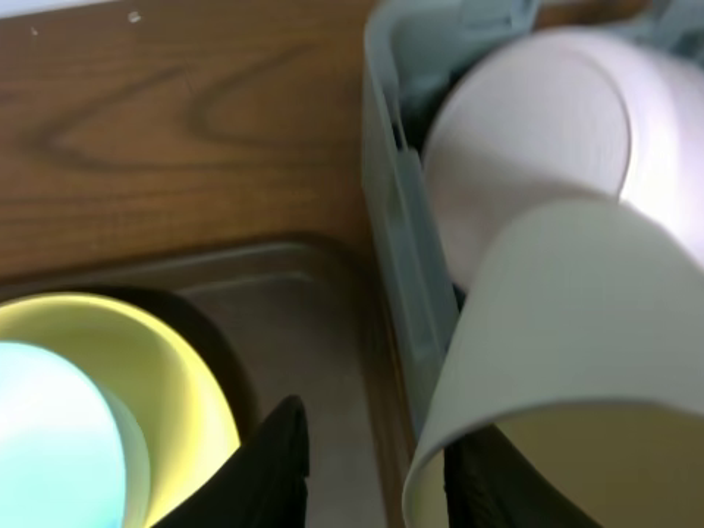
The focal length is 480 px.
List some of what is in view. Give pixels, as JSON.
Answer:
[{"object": "small white cup", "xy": [591, 338]}]

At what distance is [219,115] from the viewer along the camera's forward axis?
0.940ft

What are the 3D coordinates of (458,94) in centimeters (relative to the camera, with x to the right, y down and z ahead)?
(3.9, -6.2, 17.4)

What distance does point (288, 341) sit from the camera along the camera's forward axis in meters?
0.240

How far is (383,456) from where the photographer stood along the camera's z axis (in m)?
0.219

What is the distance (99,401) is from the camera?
18.9cm

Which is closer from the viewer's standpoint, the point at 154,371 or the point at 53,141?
the point at 154,371

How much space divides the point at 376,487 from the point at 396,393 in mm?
43

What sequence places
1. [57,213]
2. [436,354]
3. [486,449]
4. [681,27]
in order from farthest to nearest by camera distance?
[57,213] → [681,27] → [436,354] → [486,449]

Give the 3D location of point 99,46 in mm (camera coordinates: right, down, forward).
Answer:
(-163, -140, 309)

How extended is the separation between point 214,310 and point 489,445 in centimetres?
19.8

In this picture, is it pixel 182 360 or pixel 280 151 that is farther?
pixel 280 151

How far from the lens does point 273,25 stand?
30.6 cm

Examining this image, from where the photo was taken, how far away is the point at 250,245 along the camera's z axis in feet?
0.848

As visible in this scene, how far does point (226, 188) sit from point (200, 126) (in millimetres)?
46

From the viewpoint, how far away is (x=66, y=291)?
0.256 m

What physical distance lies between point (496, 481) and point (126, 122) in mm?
297

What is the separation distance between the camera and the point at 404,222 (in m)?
0.157
